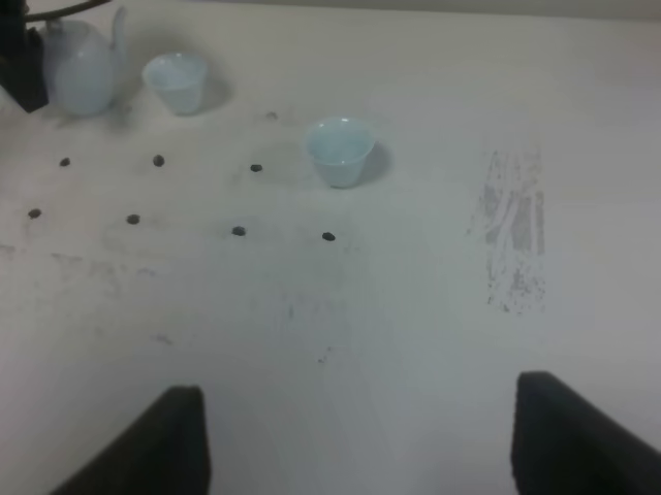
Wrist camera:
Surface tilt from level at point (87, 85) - 82°
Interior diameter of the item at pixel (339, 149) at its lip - 49 millimeters
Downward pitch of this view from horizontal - 48°
